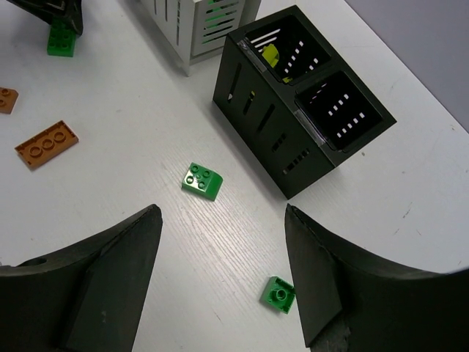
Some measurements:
Operator: With 5 in more along my pointing direction, would I still be short of the black box at column 303, row 113? Answer yes or no.
Robot: Yes
Operator: Suppose you drive the end effector forward by 3.2 in. Would you still come up short of the small green studded plastic brick at column 201, row 180? Answer yes or no.
Robot: Yes
Operator: The green lego at column 61, row 44, relative to the gripper: left side or right side?
Robot: Left
Operator: Looking down from my wrist, is the small green studded plastic brick at column 201, row 180 off to my left? Answer yes or no.
Robot: Yes
Operator: Exercise: find the lateral displacement from the fingertips to the black box at column 303, row 113.
Robot: Right: 3.0 in
Operator: What's the approach distance from the fingertips to the green lego at column 61, row 44?
Robot: About 12.7 in
